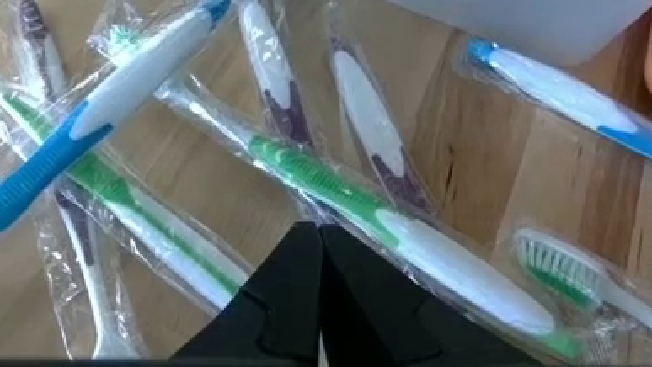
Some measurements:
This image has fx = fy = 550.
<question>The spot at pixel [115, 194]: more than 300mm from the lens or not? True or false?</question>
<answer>False.</answer>
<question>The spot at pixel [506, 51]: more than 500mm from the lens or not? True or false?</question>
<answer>False.</answer>
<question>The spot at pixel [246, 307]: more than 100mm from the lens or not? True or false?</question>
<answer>False.</answer>
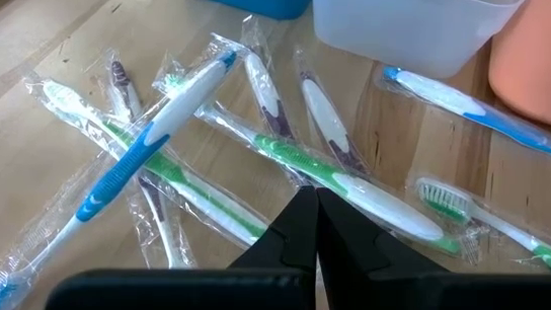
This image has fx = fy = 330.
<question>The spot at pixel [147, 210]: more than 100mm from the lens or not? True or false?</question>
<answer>True.</answer>
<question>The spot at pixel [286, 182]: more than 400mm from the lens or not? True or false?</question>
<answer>False.</answer>
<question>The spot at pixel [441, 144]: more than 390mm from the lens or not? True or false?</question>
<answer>False.</answer>
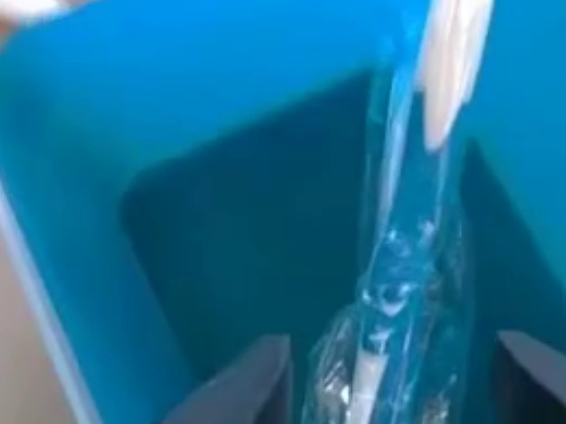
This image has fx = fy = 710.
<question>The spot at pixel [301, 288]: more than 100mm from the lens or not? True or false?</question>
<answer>True.</answer>
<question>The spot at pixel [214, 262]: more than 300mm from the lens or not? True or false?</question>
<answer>False.</answer>
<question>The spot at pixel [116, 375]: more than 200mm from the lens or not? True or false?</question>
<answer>False.</answer>
